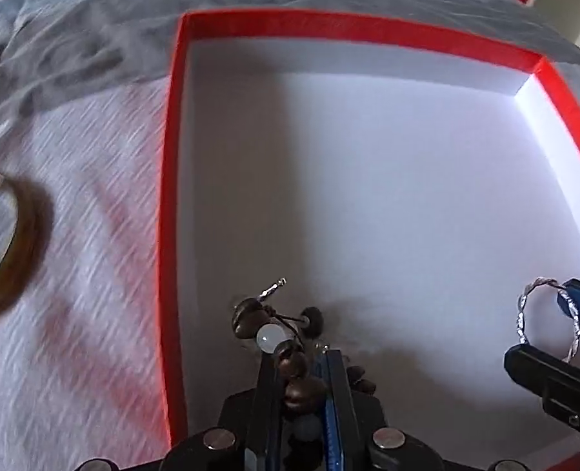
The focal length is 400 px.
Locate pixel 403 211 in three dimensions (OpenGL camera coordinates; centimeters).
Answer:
(4.8, 1.0, -16.3)

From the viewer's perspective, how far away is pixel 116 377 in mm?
109

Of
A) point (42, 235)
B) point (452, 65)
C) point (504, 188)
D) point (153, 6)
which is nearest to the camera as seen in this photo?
point (42, 235)

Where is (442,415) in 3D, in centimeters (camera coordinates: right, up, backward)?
(5.2, -6.1, -11.9)

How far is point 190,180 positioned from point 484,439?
149mm

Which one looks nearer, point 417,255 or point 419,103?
point 417,255

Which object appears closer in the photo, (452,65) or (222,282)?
(222,282)

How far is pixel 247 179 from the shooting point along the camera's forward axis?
160mm

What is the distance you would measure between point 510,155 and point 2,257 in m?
0.251

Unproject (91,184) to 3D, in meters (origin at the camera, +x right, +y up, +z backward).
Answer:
(-0.082, 0.022, -0.149)

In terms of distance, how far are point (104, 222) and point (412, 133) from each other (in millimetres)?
149

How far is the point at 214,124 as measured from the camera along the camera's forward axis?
17.4 cm

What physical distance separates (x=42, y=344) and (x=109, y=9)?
0.256 metres

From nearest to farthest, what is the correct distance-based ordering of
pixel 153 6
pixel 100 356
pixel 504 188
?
pixel 100 356, pixel 504 188, pixel 153 6

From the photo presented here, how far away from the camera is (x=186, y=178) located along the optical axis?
155 millimetres

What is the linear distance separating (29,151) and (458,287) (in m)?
0.199

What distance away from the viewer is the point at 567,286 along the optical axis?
0.465ft

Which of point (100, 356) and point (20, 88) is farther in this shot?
point (20, 88)

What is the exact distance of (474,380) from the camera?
0.127 meters

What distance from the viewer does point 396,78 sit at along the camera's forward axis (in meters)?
0.211

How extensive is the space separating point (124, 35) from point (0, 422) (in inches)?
9.13

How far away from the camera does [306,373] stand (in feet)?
0.335

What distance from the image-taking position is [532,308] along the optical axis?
0.484ft
